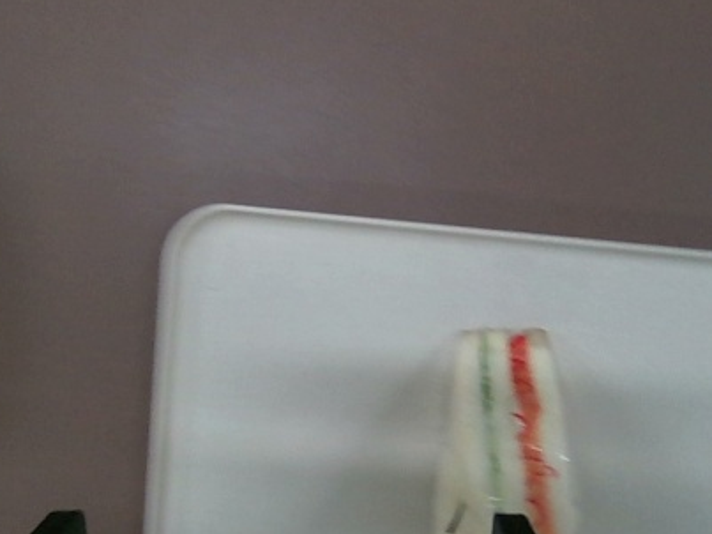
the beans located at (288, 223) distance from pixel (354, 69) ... not in view
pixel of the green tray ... not in frame
